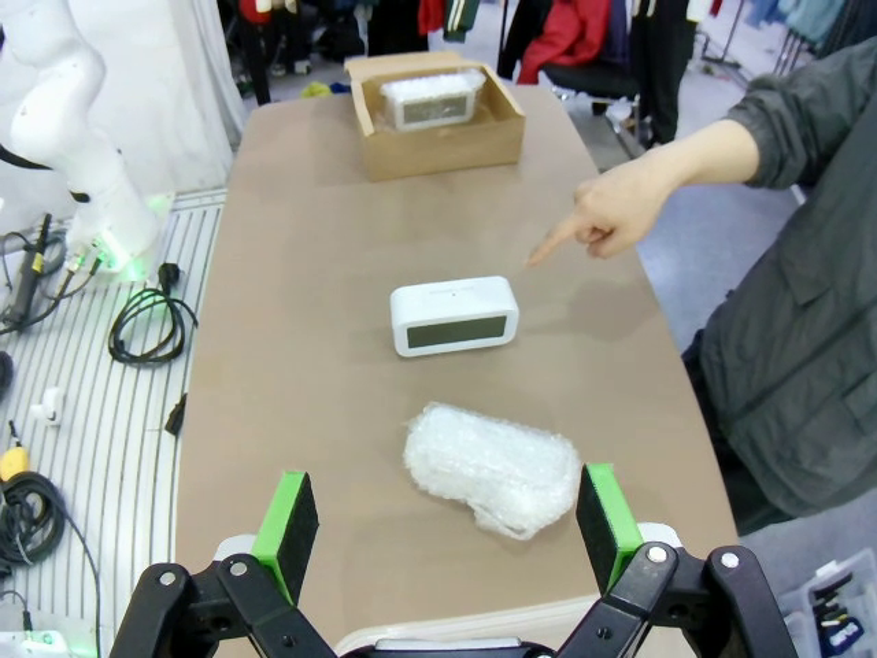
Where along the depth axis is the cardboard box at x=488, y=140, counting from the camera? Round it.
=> 71 centimeters
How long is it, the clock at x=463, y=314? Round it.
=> 13 centimeters
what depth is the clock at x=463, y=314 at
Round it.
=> 52 centimeters
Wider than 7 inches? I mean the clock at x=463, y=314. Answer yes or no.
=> No
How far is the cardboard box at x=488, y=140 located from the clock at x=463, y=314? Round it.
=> 34 centimeters
